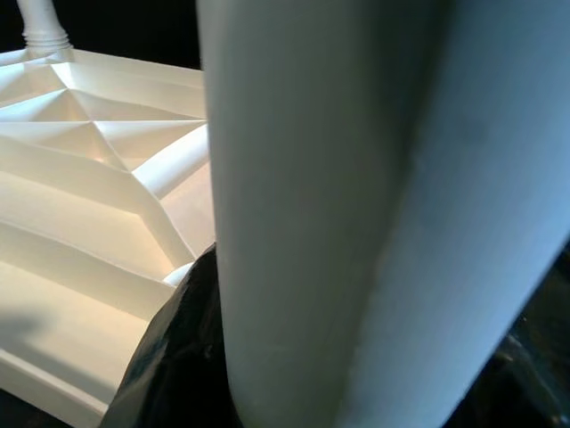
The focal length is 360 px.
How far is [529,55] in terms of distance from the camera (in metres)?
0.038

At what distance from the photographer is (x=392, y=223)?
0.047 metres

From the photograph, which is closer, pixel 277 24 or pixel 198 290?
pixel 277 24

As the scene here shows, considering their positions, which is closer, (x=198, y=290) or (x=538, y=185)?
(x=538, y=185)

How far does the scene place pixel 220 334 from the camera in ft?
0.200

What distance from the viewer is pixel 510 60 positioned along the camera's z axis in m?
0.038

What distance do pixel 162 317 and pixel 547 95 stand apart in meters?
0.065

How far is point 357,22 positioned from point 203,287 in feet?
0.167

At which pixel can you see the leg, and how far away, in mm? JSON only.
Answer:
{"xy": [356, 205], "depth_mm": 47}

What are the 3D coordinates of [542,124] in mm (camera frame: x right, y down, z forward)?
(30, -10, 42)

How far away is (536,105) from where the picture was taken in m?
0.041

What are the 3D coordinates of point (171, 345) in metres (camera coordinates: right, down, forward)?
(-0.018, 0.022, 0.058)

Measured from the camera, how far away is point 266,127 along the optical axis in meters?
0.045

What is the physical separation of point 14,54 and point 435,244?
1.495ft

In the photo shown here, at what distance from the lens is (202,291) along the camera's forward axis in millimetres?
67

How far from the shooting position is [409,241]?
48mm

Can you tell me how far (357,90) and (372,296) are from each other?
0.094 ft
